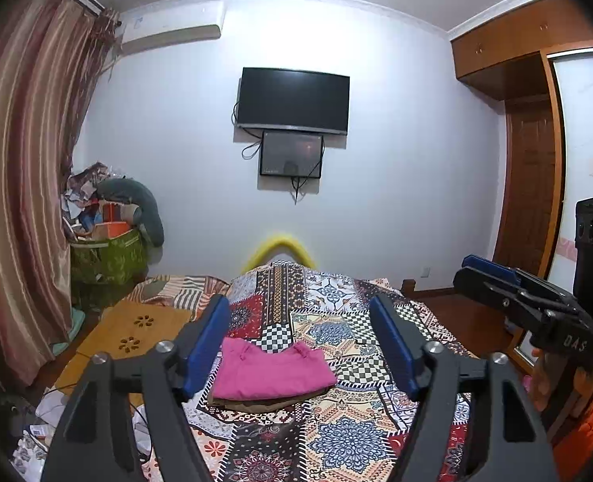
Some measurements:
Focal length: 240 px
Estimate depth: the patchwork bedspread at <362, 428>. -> Looks like 13.1 in.
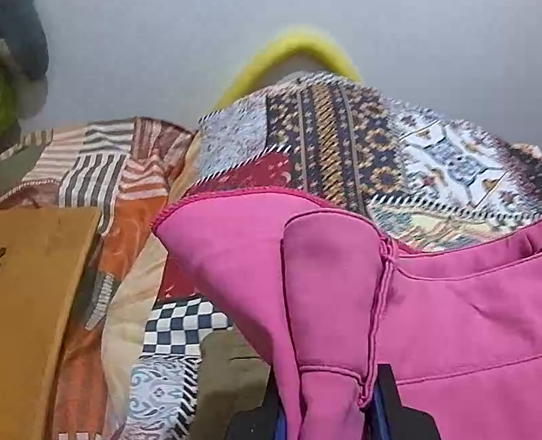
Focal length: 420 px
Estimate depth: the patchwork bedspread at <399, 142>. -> Looks like 22.3 in.
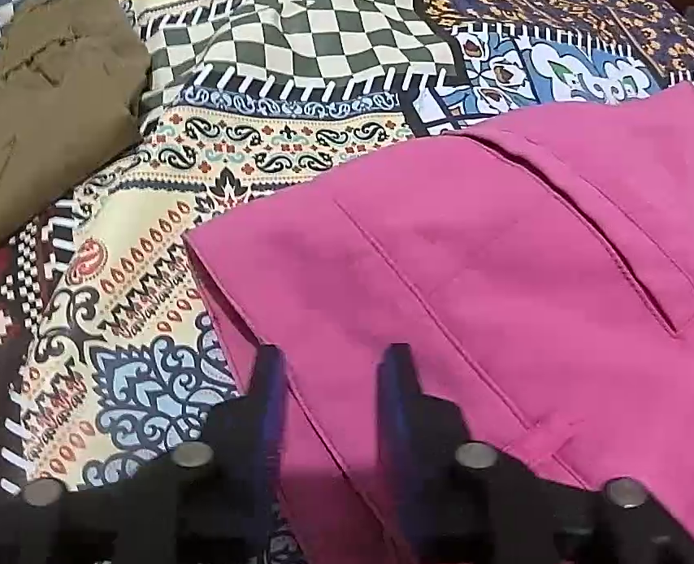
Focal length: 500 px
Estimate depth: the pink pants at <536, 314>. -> Looks like 5.5 in.
